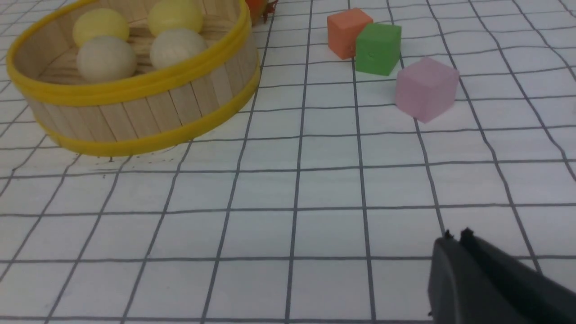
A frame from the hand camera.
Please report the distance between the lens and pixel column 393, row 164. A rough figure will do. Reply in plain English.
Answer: Looks like 31 cm.
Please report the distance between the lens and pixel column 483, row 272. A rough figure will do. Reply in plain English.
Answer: Looks like 9 cm.
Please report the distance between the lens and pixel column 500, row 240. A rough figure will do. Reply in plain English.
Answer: Looks like 25 cm.
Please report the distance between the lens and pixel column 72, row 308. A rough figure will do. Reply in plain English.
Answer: Looks like 26 cm.
